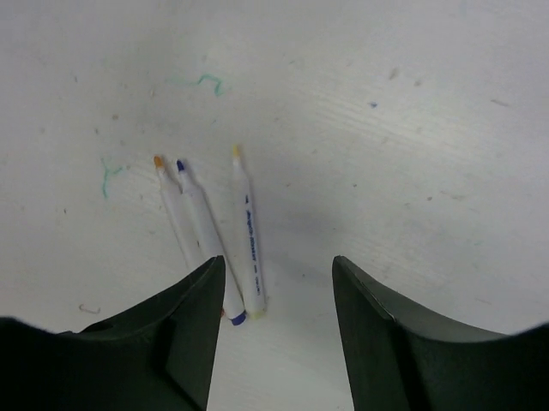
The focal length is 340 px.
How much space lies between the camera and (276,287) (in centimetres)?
22.3

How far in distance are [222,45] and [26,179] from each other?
0.519 ft

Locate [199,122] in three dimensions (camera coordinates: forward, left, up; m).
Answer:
(0.207, 0.050, 0.055)

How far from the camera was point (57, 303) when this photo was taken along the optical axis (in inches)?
9.38

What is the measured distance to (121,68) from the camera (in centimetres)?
20.5

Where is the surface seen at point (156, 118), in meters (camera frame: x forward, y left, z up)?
(0.209, 0.078, 0.057)

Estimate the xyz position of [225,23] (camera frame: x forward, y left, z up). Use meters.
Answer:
(0.195, 0.033, 0.109)

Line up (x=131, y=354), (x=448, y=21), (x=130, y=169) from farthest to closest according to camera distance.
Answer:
1. (x=130, y=169)
2. (x=448, y=21)
3. (x=131, y=354)

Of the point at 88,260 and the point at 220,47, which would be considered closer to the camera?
the point at 220,47

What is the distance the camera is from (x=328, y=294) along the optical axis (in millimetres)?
221

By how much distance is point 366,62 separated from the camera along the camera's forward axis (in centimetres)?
19.3

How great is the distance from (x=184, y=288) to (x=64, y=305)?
0.189 metres

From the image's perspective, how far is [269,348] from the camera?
0.231 m

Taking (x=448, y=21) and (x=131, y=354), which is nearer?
(x=131, y=354)

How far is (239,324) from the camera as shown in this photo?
0.751 feet

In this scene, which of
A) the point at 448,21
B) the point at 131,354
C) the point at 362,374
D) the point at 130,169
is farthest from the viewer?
the point at 130,169

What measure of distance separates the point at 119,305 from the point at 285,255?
123 millimetres

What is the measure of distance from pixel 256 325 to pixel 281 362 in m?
0.032

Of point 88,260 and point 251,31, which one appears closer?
point 251,31

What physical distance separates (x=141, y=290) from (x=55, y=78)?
14.7 centimetres

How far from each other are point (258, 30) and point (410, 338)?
0.186 m

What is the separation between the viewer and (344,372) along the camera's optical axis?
230 mm

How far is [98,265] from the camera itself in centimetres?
23.0
